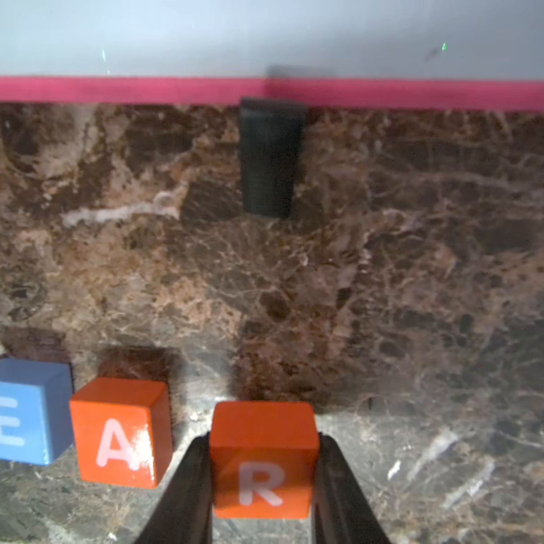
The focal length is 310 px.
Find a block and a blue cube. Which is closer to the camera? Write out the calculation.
Block: at (262, 435), depth ~ 8.4 cm
Blue cube: at (20, 391), depth ~ 10.6 cm
Compare the depths: 8.4 < 10.6
Answer: block
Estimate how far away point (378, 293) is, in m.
0.097
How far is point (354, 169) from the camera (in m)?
0.090
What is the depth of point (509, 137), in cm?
8.4
